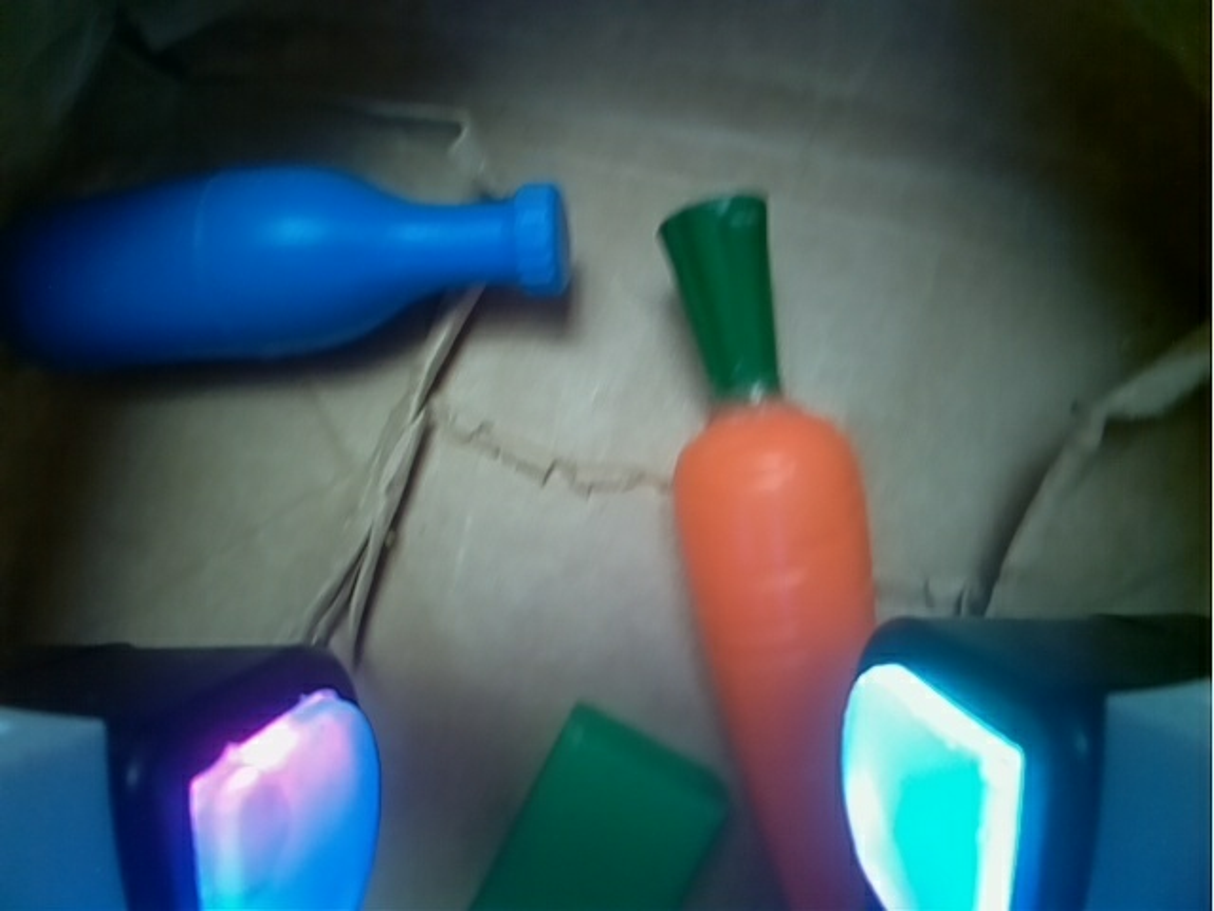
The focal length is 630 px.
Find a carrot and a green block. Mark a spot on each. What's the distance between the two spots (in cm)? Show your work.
Carrot: pixel (769, 484), depth ≈ 8.5 cm
Green block: pixel (621, 817), depth ≈ 9.5 cm
Gap in the image plane ≈ 5.5 cm
Depth gap = 9.5 − 8.5 = 1.0 cm
Total distance = √(gap in the image plane² + depth gap²) = √(5.5² + 1.0²) = 5.6 cm
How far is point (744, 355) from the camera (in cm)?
9.3
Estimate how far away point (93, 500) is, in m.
0.128
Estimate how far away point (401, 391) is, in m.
0.121
